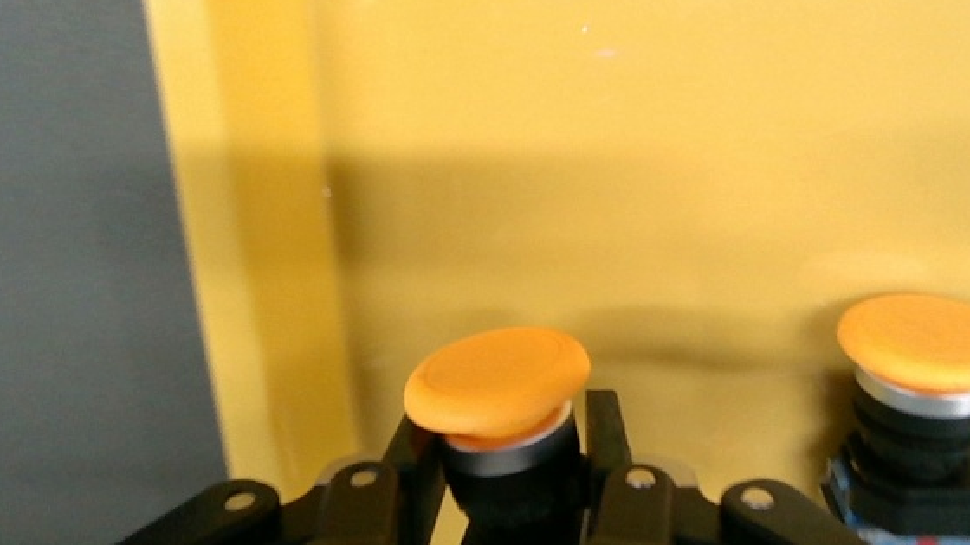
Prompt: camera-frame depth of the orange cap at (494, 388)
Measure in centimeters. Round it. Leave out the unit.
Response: 13

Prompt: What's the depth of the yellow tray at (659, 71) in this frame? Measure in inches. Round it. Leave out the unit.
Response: 7

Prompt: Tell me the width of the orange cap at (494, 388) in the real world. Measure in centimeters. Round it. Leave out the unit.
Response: 4

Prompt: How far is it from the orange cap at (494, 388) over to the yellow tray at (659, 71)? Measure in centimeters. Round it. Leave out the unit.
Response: 9

